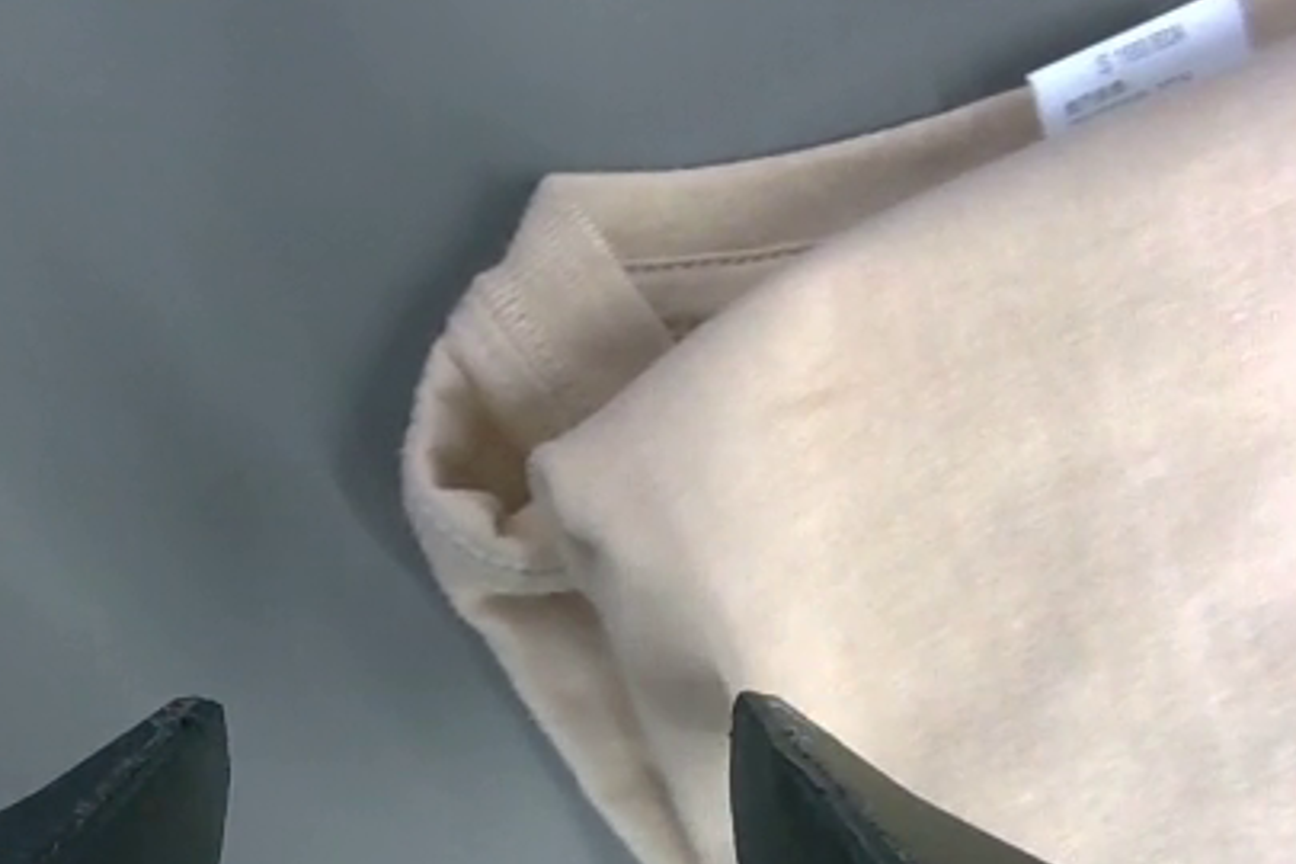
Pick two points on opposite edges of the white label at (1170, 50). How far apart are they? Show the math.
Physical size ≈ 2.8 cm
Opposite edges: (1038, 109), (1246, 18)
Apparent size = √((1246 - 1038)² + (109 - 18)²) = 227 px
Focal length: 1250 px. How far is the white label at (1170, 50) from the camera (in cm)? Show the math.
Depth = focal length × physical size / apparent size = 1250 × 2.8 / 227 = 15.4 cm
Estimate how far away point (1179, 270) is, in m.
0.154
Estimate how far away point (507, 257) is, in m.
0.166
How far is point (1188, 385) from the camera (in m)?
0.157
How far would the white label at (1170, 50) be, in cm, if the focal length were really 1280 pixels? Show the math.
Depth = focal length × physical size / apparent size = 1280 × 2.8 / 227 = 15.8 cm
